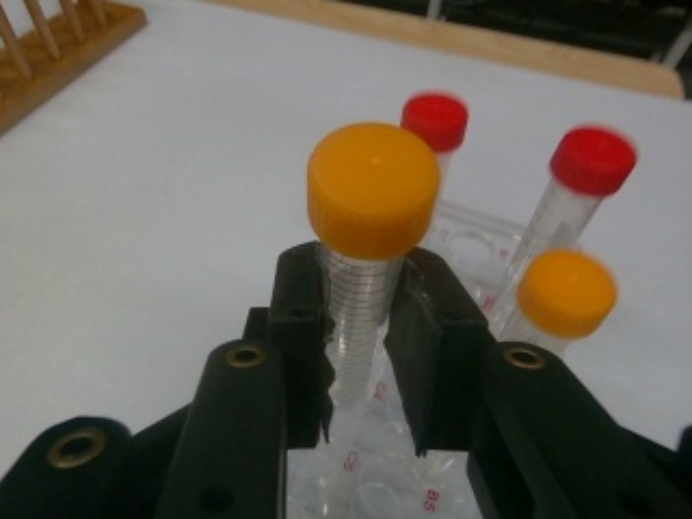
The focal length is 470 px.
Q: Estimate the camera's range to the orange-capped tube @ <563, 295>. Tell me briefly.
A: The depth at the orange-capped tube @ <563, 295> is 11.6 cm.
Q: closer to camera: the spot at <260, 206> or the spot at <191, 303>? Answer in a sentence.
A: Out of the spot at <260, 206> and the spot at <191, 303>, closest to the camera is the spot at <191, 303>.
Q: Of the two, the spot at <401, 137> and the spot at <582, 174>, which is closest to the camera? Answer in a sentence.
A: Between the spot at <401, 137> and the spot at <582, 174>, the one more in the foreground is the spot at <401, 137>.
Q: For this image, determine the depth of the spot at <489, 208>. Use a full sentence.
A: The distance from the camera to the spot at <489, 208> comes out to 30.2 cm.
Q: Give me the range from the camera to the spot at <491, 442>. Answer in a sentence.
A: From where the picture was taken, the spot at <491, 442> is about 7.2 cm away.
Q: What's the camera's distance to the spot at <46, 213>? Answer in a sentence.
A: From the lens, the spot at <46, 213> is about 28.0 cm away.
